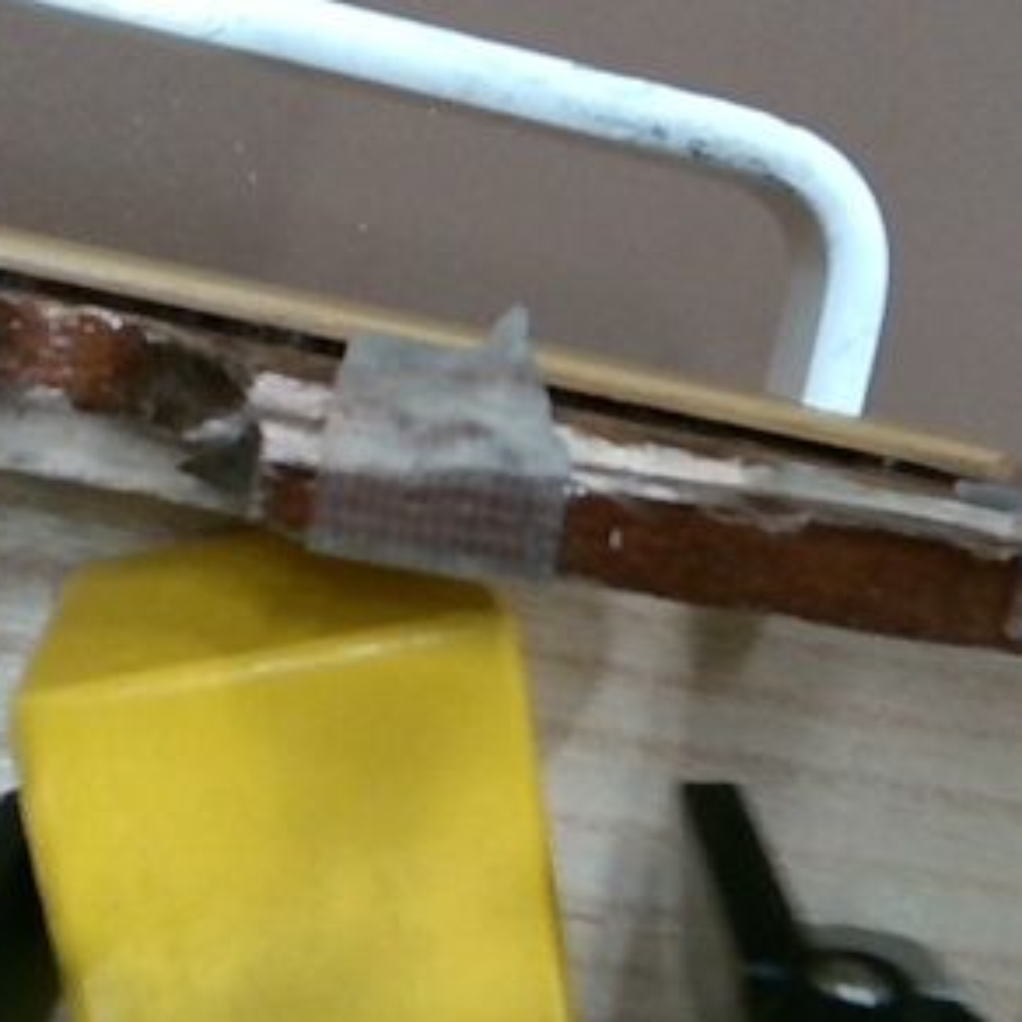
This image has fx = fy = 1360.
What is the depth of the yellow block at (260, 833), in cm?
12.9
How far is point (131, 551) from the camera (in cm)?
17.0
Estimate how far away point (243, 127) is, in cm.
28.2
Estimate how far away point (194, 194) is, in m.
0.283
